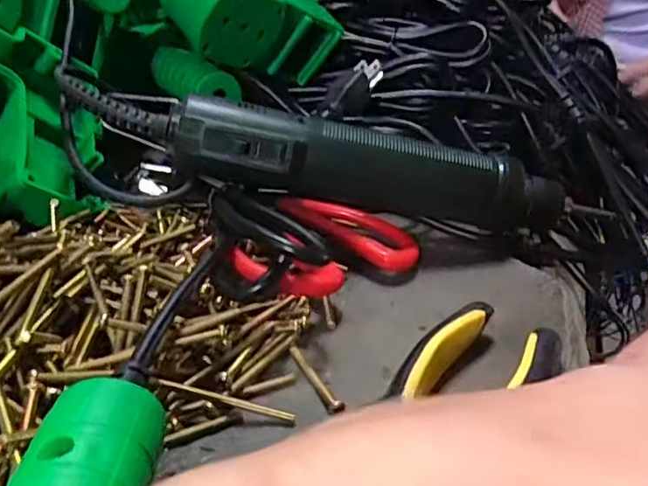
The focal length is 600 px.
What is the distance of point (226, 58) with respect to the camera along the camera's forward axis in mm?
367

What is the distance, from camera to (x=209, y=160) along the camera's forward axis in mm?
295

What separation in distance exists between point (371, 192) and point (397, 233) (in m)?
0.034

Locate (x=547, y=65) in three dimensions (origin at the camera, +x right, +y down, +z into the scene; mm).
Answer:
(163, -129, 428)

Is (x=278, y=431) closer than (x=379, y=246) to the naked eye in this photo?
Yes

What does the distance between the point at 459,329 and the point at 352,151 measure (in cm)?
11.2

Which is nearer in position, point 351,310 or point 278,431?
point 278,431

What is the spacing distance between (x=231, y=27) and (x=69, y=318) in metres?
0.198

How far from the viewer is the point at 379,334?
27.3 cm

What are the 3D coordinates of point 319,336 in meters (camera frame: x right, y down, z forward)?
(-0.002, 0.042, 0.267)

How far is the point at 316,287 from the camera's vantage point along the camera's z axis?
0.267 metres

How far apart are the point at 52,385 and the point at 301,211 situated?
0.165 metres

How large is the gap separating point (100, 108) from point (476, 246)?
0.689 ft

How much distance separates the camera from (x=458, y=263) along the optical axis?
13.16 inches

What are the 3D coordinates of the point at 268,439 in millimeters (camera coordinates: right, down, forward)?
(-19, 69, 210)

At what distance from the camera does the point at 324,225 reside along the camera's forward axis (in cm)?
32.7

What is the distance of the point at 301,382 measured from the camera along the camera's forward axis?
0.772ft

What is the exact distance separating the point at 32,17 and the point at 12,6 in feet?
0.039

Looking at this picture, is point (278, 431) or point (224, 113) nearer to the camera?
point (278, 431)

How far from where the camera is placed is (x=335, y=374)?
24.2 cm

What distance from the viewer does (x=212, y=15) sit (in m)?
0.335

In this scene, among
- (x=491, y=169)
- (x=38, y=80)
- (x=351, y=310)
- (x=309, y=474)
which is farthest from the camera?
(x=38, y=80)

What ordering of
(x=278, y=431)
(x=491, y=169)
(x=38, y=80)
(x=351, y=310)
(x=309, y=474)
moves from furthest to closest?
1. (x=38, y=80)
2. (x=491, y=169)
3. (x=351, y=310)
4. (x=278, y=431)
5. (x=309, y=474)
